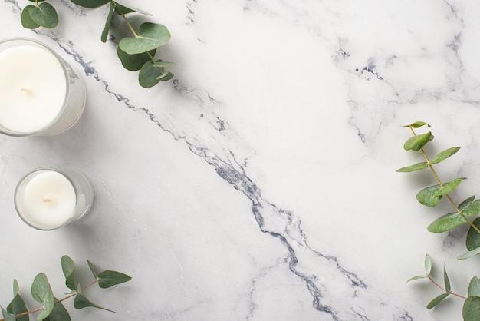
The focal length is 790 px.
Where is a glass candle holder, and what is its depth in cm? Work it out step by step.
Position in the image: (53, 197)
Endpoints: (14, 203), (93, 191)
Apparent size = sqrt((93 - 14)**2 + (203 - 191)**2) = 80 px
Physical size ~ 6.9 cm
Depth = focal length * physical size / apparent size = 790 * 6.9 / 80 = 68.1 cm
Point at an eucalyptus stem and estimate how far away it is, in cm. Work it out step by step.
Position in the image: (445, 289)
Endpoints: (428, 277), (466, 299)
Apparent size = sqrt((466 - 428)**2 + (299 - 277)**2) = 44 px
Physical size ~ 3.9 cm
Depth = focal length * physical size / apparent size = 790 * 3.9 / 44 = 70.0 cm
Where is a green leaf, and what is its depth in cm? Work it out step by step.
Position in the image: (146, 39)
Endpoints: (121, 48), (168, 31)
Apparent size = sqrt((168 - 121)**2 + (48 - 31)**2) = 50 px
Physical size ~ 4.3 cm
Depth = focal length * physical size / apparent size = 790 * 4.3 / 50 = 67.9 cm
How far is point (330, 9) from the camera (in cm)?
69.8
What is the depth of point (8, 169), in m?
0.718
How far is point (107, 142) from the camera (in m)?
0.715
